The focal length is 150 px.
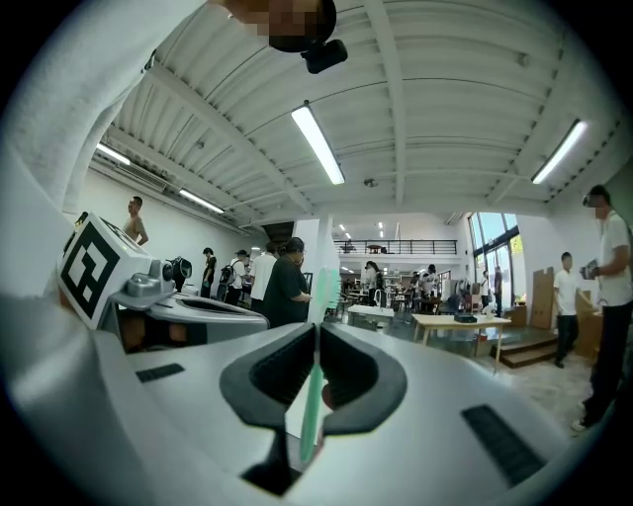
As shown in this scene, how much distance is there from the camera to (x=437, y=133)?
108.6 centimetres

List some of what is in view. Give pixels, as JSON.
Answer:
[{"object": "toothbrush", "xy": [314, 396]}]
